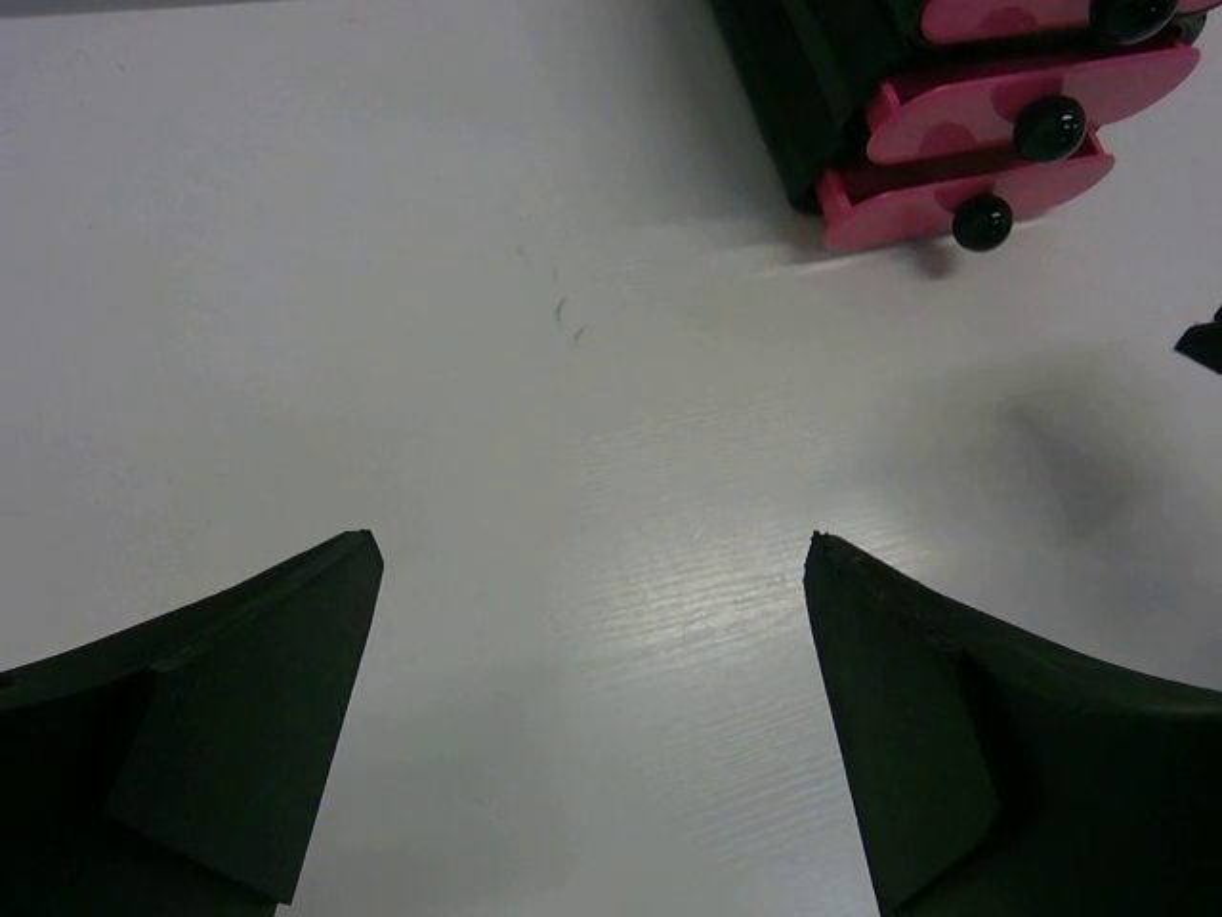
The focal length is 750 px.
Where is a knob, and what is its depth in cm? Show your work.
Position in the image: (986, 218)
Opposite edges: (964, 204), (1002, 242)
Apparent size = sqrt((1002 - 964)**2 + (242 - 204)**2) = 54 px
True size ~ 2.9 cm
Distance = focal length * true size / apparent size = 750 * 2.9 / 54 = 40.3 cm
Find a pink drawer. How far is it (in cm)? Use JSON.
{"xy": [944, 109], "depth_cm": 33.1}
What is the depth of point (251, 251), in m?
0.369
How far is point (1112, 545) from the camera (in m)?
0.397
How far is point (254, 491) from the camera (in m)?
0.337
